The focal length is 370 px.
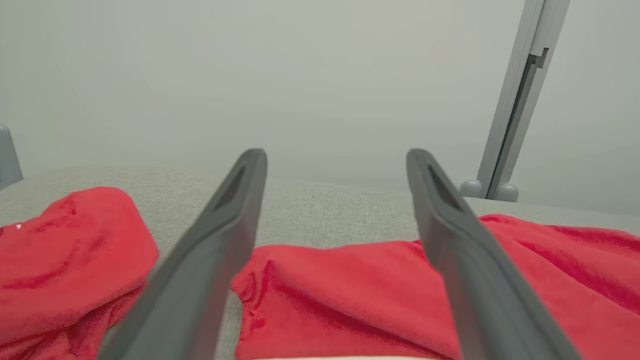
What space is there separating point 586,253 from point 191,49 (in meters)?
0.637

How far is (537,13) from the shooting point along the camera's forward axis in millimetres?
543

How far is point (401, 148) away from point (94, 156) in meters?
0.617

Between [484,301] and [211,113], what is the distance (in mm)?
694

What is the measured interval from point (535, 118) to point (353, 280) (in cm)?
55.8

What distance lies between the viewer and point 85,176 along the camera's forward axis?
0.433 meters

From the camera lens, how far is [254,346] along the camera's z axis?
0.729 ft

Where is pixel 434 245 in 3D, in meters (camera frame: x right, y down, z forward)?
(0.025, 0.014, 0.083)

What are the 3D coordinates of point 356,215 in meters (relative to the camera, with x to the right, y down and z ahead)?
(0.036, 0.034, 0.371)

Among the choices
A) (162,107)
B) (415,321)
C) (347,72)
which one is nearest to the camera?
(415,321)

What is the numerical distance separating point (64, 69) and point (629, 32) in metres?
0.996

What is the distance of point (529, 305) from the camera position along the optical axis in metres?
0.062

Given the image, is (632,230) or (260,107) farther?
(260,107)

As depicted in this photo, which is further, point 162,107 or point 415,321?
point 162,107

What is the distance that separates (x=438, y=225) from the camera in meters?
0.080

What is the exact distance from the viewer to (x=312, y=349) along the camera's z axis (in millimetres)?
219

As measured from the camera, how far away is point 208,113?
703mm

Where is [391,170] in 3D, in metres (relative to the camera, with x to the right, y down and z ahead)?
(0.139, -0.018, 0.712)

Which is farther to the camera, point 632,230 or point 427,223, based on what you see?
point 632,230

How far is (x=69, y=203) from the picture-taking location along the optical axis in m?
0.276

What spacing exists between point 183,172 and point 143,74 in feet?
1.103

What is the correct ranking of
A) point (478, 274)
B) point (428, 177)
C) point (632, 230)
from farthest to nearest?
point (632, 230) > point (428, 177) > point (478, 274)

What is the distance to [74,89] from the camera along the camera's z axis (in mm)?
717
